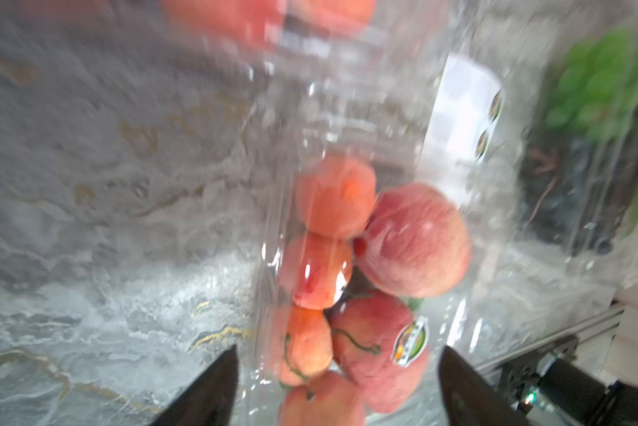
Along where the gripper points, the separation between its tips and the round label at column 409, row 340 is 0.036 metres.
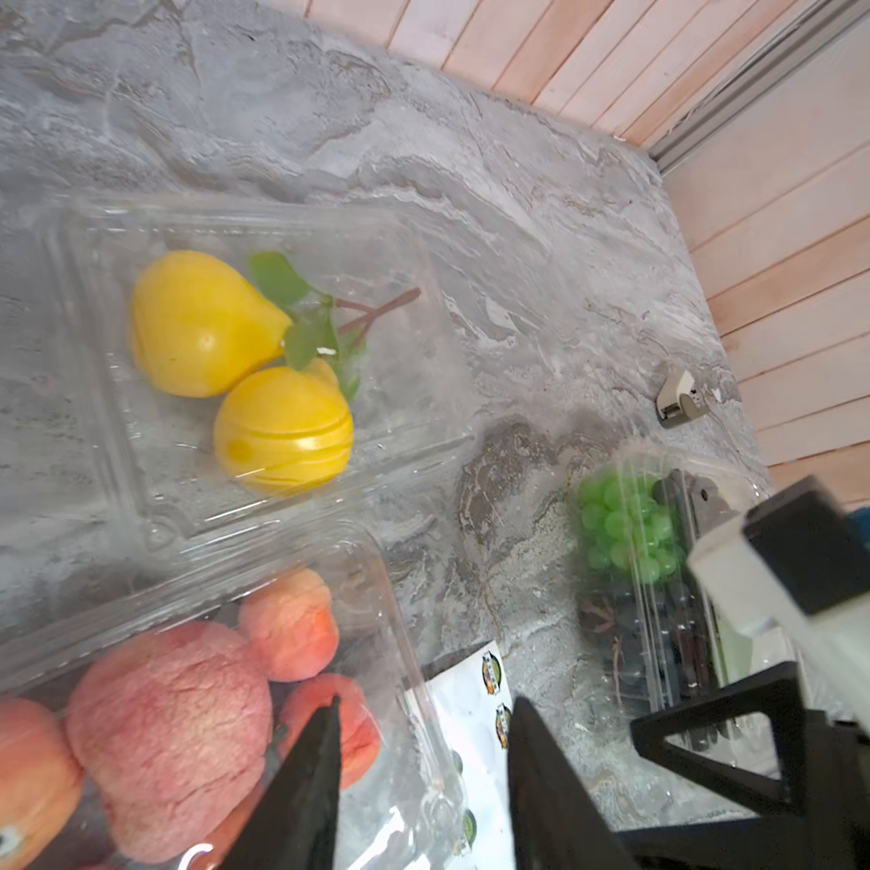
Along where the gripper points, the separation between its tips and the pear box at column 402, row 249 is 0.302 metres.
